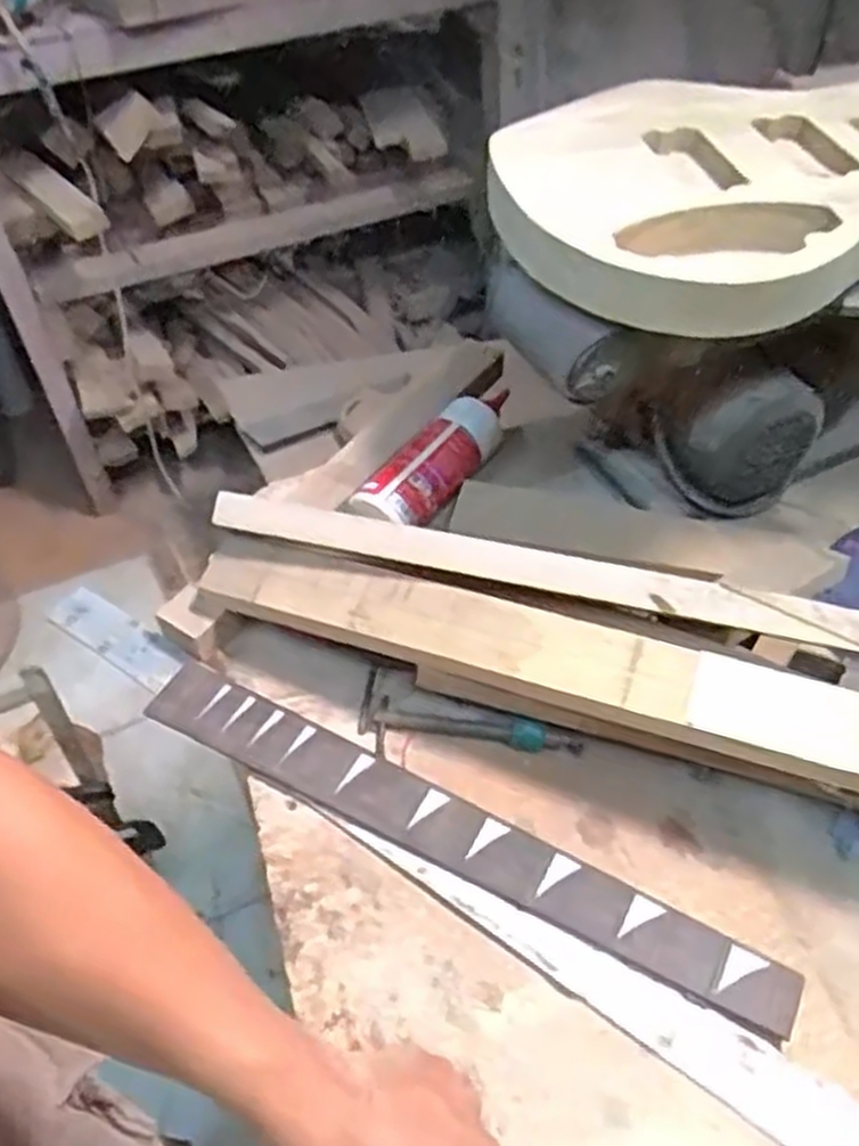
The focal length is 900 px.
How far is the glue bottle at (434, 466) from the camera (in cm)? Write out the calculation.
Endpoints: (378, 518), (507, 390)
True size ≈ 17.9 cm
Apparent size = sqrt((507 - 378)^2 + (518 - 390)^2) = 182 px
Distance = focal length * true size / apparent size = 900 * 17.9 / 182 = 88.5 cm
